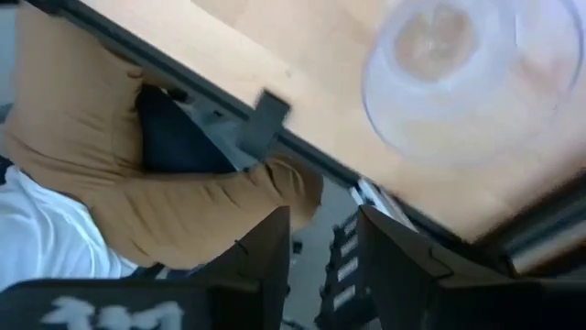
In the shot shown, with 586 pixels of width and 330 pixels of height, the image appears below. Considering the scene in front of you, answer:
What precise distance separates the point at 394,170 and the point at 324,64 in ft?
0.322

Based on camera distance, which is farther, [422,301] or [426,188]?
[426,188]

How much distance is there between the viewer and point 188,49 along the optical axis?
219 mm

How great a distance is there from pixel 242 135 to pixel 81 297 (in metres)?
0.211

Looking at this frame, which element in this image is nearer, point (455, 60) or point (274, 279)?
point (274, 279)

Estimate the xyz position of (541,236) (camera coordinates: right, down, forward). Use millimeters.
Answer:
(186, 53, 221)

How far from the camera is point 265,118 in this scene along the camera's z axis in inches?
9.02

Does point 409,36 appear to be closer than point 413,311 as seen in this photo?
No

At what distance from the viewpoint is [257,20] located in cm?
19.5

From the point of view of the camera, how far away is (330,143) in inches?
9.18

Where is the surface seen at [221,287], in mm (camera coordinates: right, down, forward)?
(-9, 15, 37)

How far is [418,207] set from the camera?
0.807 ft

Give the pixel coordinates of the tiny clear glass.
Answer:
[458, 78]

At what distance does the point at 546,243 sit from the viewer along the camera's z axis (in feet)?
0.734

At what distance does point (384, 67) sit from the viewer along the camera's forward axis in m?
0.192

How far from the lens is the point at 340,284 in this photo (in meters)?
0.407

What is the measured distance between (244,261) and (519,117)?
0.205m

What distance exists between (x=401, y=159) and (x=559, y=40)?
11.1 centimetres
